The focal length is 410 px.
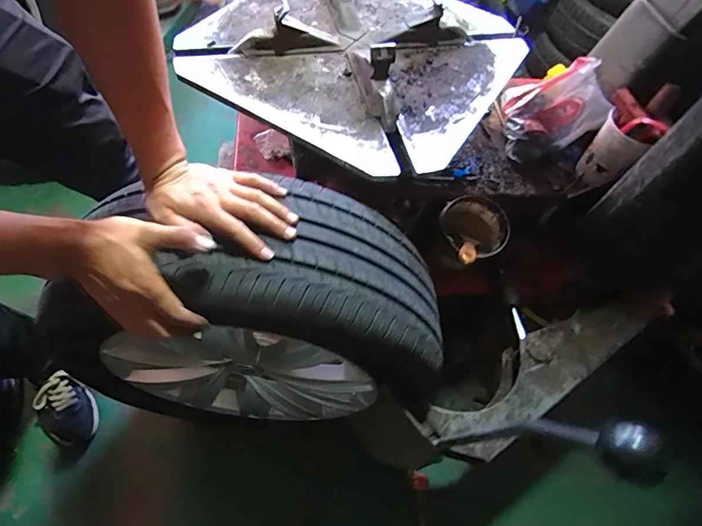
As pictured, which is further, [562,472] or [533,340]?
[562,472]

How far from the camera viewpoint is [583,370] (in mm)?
776

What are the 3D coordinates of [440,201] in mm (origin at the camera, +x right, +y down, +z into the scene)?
(171, -121, 825)

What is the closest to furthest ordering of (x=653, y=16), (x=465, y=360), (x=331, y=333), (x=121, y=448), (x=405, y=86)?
1. (x=331, y=333)
2. (x=405, y=86)
3. (x=653, y=16)
4. (x=121, y=448)
5. (x=465, y=360)

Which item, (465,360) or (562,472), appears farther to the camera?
(465,360)

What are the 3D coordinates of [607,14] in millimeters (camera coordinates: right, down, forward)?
(677, -665, 1173)

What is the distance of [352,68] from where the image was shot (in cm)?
68.9

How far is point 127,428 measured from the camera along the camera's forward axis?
34.94 inches

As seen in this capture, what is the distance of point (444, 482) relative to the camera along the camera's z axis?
91.6 cm

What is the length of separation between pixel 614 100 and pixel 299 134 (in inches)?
23.48

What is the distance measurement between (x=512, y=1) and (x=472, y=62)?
818 millimetres

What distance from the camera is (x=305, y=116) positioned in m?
0.622

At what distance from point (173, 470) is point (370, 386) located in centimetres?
54.9

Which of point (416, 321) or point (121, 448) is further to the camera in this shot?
point (121, 448)

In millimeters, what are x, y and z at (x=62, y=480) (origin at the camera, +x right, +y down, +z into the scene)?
(-631, 476, 824)

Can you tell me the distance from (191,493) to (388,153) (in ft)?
2.660

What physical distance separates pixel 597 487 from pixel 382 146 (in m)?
0.847

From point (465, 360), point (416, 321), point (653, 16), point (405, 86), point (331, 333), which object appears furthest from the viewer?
point (465, 360)

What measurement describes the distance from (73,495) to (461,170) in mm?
1071

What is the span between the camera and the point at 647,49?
77.2 centimetres

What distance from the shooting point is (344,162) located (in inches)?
23.37

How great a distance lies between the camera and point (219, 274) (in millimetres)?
434

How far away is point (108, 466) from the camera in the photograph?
0.858 meters
